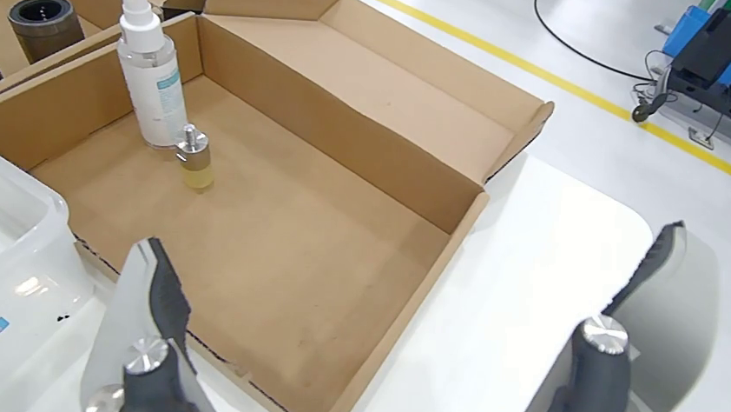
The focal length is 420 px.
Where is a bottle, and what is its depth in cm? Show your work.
Pixel: (148, 75)
Edge pixels: (122, 70), (177, 59)
Span in pixels = sqrt((177 - 122)**2 + (70 - 59)**2) = 56 px
Actual span ~ 4.1 cm
Distance from the camera = focal length * actual span / span in pixels = 420 * 4.1 / 56 = 30.7 cm
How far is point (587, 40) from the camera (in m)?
2.118
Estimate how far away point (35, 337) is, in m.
0.257
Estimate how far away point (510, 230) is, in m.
0.414
